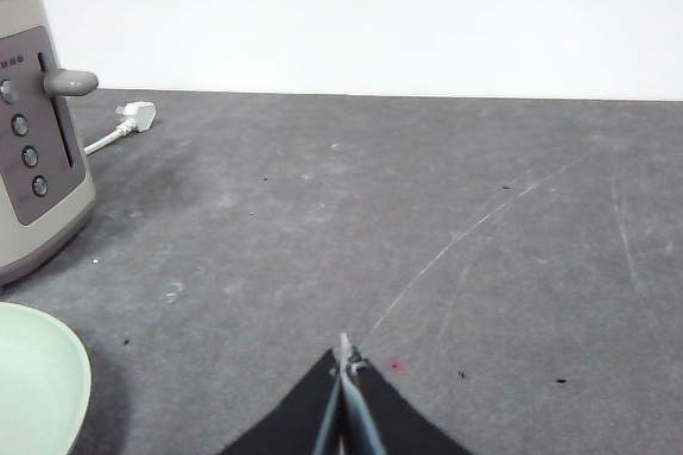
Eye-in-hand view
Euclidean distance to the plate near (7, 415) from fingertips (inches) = 8.5
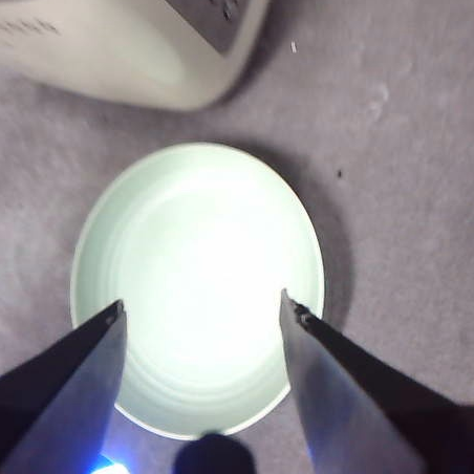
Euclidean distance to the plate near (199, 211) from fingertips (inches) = 8.5
